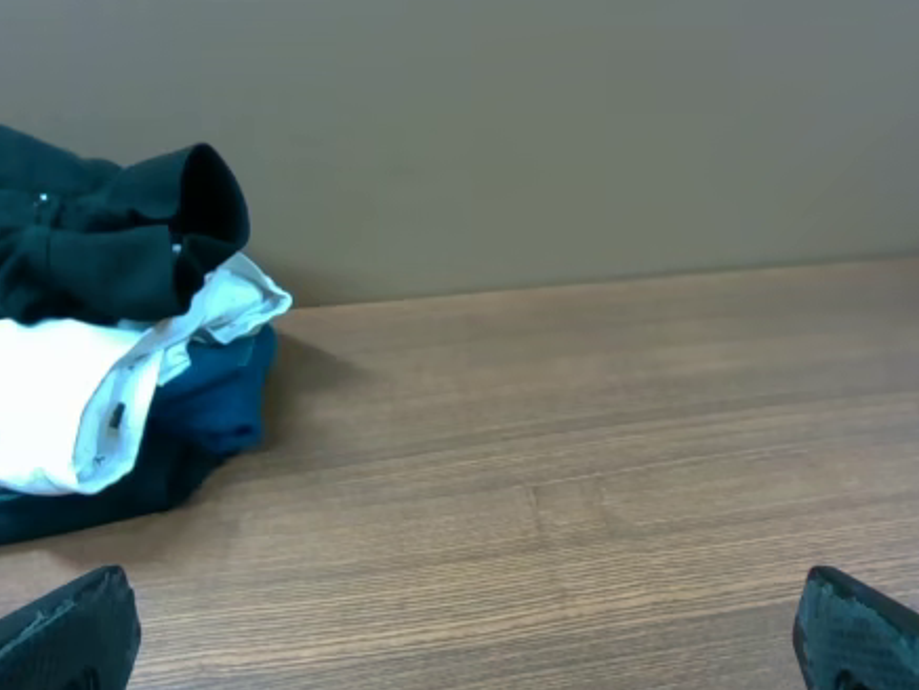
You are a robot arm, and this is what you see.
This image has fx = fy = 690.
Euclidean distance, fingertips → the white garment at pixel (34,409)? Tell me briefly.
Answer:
I'd put it at 0.298 m.
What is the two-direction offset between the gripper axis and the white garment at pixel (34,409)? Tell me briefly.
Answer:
The gripper should go 0.203 m left and 0.086 m down.
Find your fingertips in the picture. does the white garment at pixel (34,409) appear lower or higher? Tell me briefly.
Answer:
In the picture, the white garment at pixel (34,409) appears higher than the fingertips.
